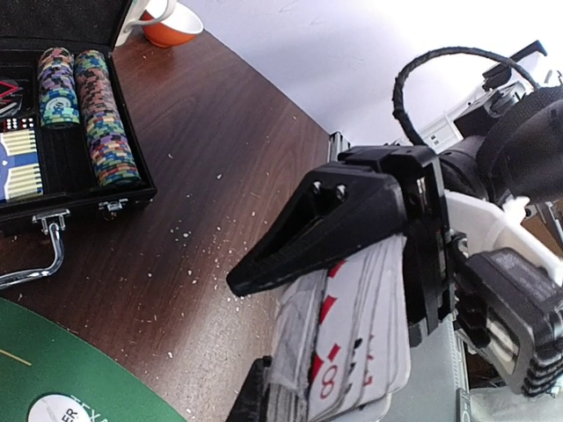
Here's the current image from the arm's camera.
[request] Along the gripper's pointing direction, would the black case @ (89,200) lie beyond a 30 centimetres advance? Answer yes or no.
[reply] No.
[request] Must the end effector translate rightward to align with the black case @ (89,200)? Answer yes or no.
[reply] No.
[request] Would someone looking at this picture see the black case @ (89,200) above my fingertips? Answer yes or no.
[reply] Yes.
